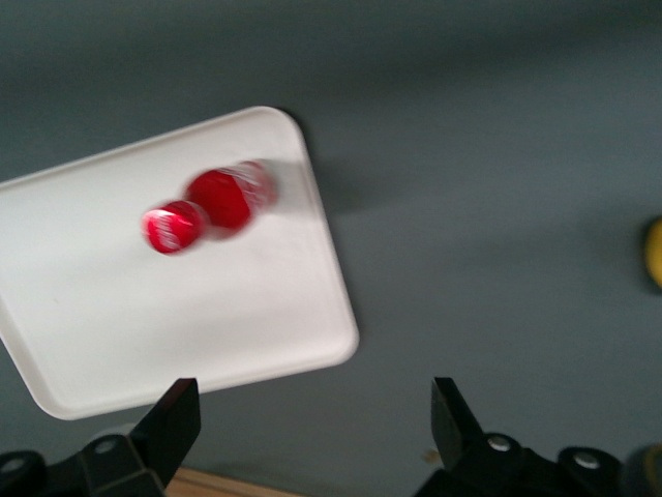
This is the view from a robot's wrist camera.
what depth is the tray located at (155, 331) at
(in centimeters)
~42.9 centimeters
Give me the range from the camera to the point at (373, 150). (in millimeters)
~372 millimeters
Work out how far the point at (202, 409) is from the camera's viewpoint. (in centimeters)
~45.6 centimeters
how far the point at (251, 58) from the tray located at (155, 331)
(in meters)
~0.295 meters
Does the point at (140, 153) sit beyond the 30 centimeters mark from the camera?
yes
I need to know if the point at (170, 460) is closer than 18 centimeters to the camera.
yes
